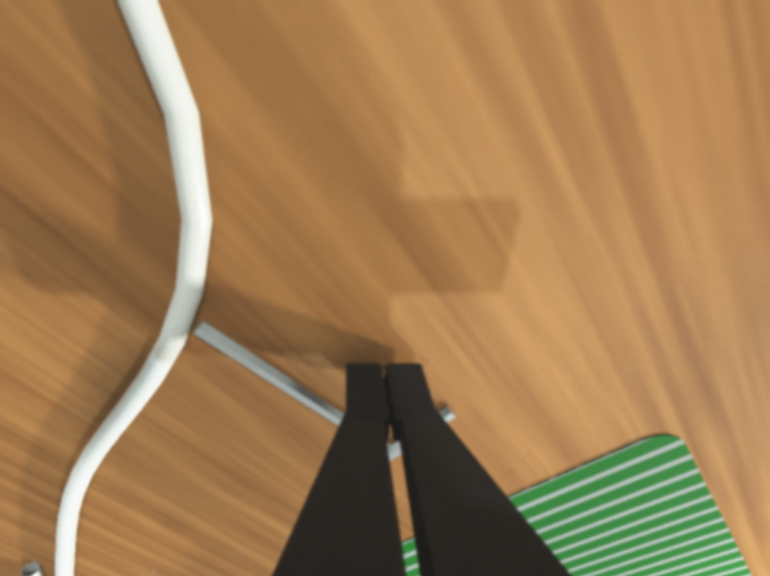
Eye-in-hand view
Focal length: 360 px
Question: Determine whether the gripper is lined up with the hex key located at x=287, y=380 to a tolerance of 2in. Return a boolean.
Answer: true

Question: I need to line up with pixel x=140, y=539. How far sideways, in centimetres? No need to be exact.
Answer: left: 9cm

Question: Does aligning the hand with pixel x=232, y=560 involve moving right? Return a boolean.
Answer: false

